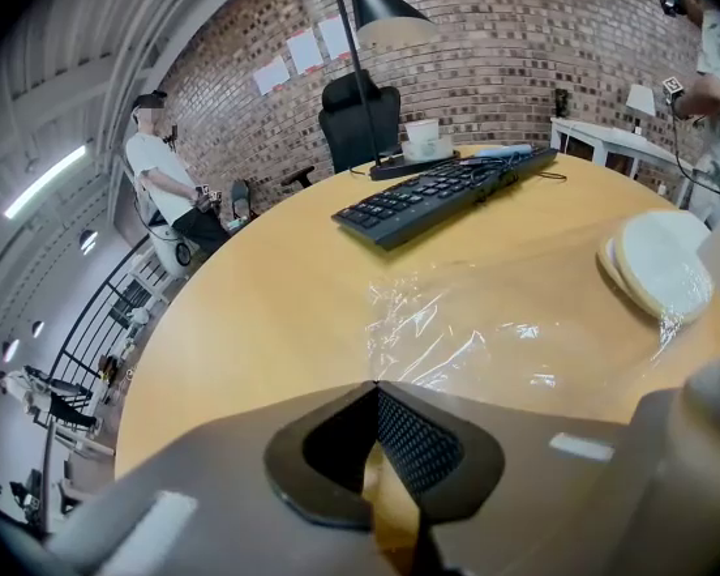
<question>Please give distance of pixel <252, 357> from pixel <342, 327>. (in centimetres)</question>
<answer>Approximately 9.0 centimetres.</answer>
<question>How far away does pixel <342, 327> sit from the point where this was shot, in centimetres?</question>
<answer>It's about 15.4 centimetres away.</answer>
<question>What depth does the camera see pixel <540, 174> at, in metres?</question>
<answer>0.226 metres.</answer>
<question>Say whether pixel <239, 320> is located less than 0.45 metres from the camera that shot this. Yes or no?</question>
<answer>Yes.</answer>
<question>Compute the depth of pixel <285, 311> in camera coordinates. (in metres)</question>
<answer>0.191 metres or so.</answer>
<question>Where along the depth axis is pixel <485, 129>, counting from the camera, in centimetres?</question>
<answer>Roughly 95.6 centimetres from the viewpoint.</answer>
